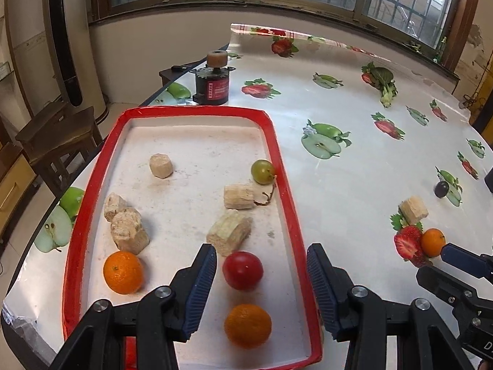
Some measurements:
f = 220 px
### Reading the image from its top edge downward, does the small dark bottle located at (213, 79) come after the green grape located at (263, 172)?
no

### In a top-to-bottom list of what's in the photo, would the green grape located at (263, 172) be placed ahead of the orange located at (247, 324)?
yes

